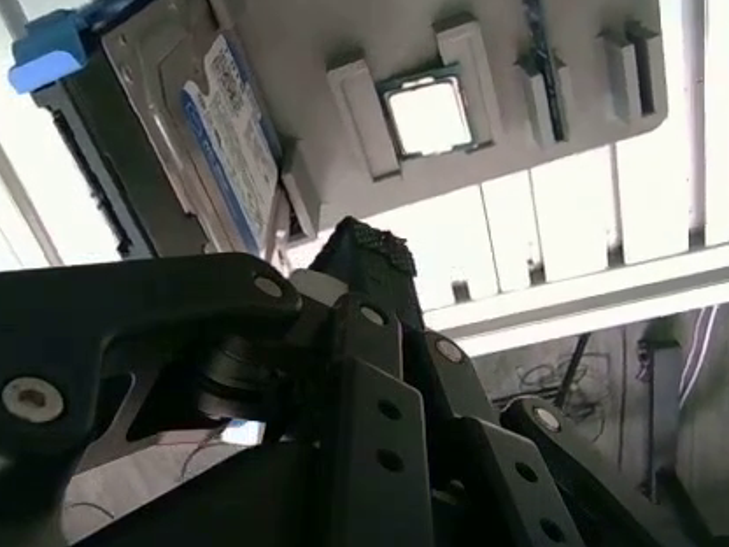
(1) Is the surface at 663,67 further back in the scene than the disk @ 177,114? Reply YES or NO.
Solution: YES
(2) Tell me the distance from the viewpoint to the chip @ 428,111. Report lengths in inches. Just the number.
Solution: 12.0
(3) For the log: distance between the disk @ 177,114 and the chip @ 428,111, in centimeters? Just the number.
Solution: 14.5
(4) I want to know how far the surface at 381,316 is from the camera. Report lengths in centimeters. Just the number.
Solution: 12.3
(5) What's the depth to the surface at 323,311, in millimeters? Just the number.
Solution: 123
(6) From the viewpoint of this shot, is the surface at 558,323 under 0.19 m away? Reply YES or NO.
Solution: NO
